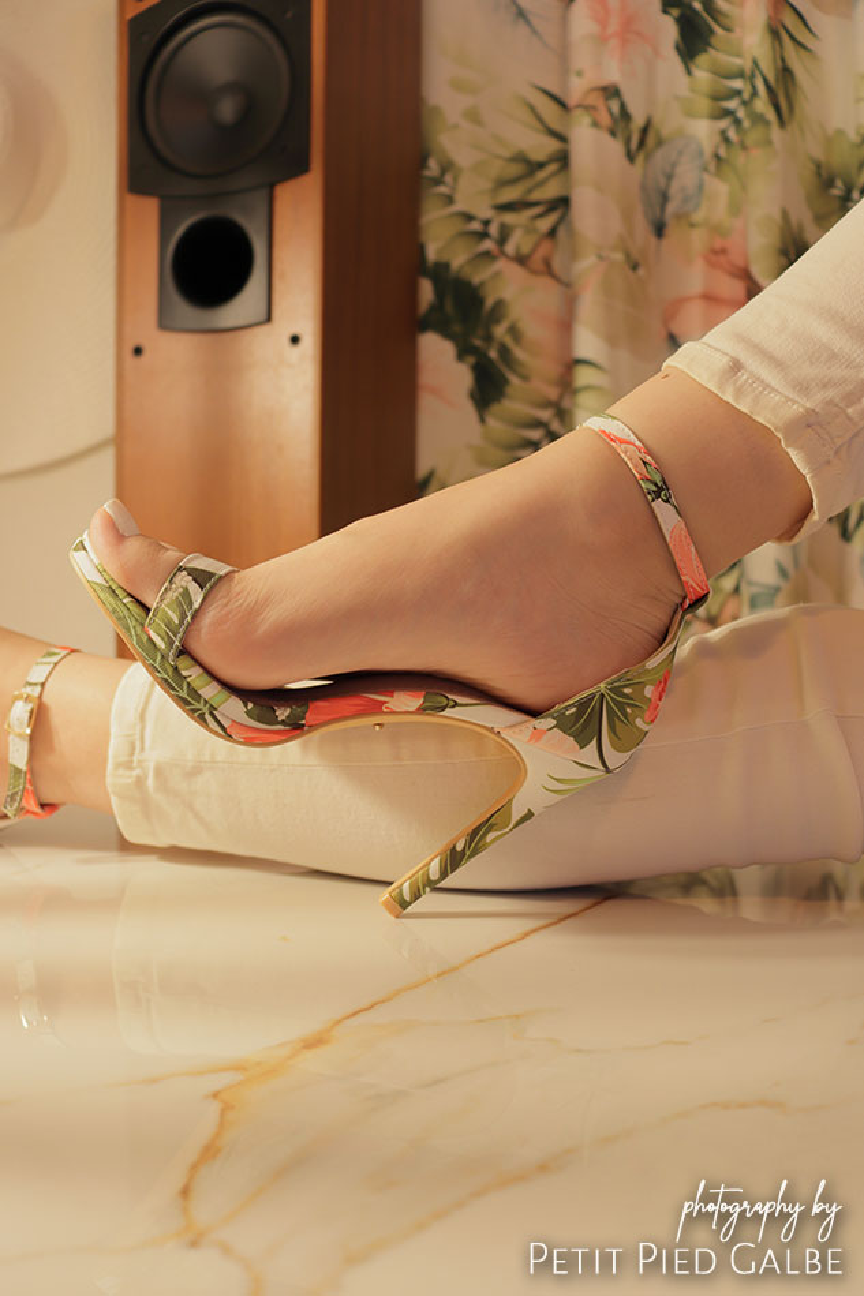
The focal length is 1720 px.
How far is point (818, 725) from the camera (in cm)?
73.8
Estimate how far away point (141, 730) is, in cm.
80.8
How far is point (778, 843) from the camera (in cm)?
75.7
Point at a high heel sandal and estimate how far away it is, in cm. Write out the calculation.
Position in the image: (392, 700)
Endpoints: (141, 662), (659, 700)
Size in pixels = sqrt((659 - 141)**2 + (700 - 662)**2) = 519 px
Real size ~ 21.3 cm
Depth = focal length * real size / size in pixels = 1720 * 21.3 / 519 = 70.6 cm
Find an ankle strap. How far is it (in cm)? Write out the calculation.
Position in the image: (659, 506)
Endpoints: (609, 415), (706, 598)
Size in pixels = sqrt((706 - 609)**2 + (598 - 415)**2) = 207 px
Real size ~ 8.2 cm
Depth = focal length * real size / size in pixels = 1720 * 8.2 / 207 = 68.1 cm
